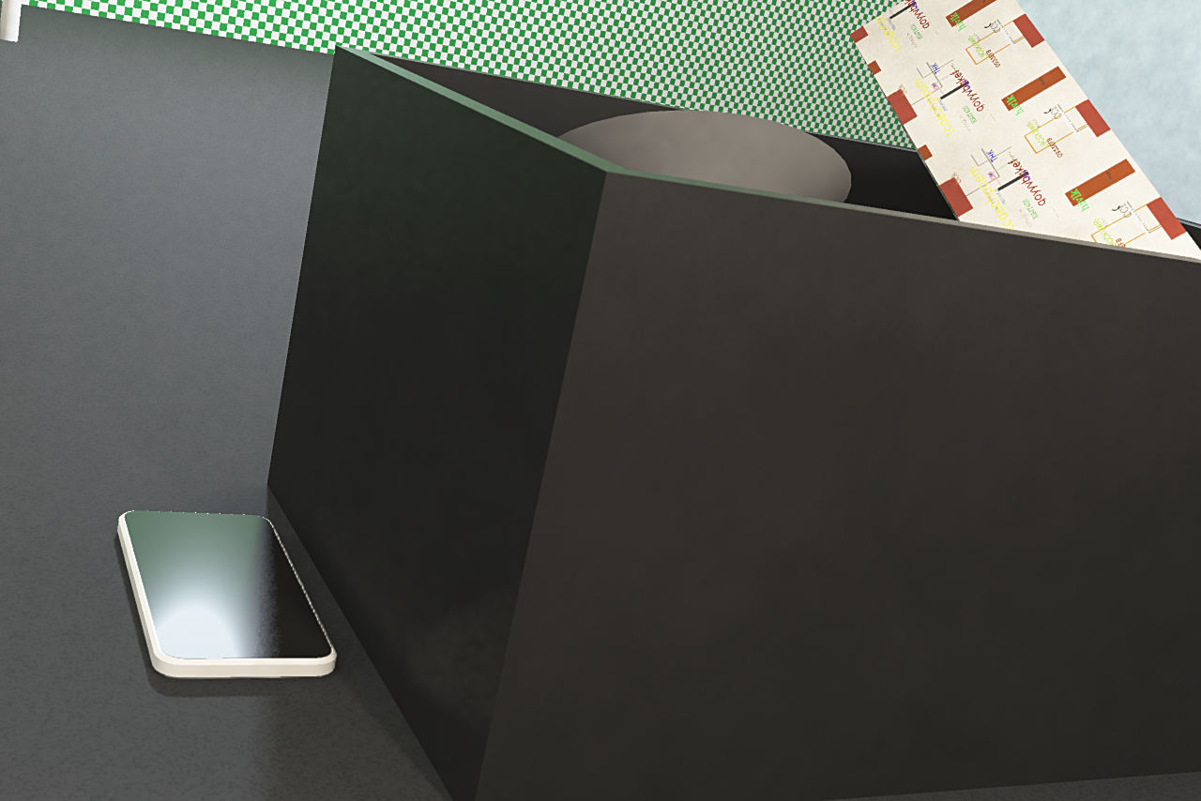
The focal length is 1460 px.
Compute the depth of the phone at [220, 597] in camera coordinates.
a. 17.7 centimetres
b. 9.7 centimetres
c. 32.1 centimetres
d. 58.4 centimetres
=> d
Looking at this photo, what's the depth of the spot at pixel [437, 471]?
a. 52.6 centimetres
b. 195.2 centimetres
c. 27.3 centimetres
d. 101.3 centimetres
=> a
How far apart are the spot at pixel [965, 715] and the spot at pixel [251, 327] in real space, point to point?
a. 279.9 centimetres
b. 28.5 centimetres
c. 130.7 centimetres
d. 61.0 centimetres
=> d
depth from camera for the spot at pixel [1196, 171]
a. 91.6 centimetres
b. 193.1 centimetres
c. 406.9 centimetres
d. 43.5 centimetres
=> c
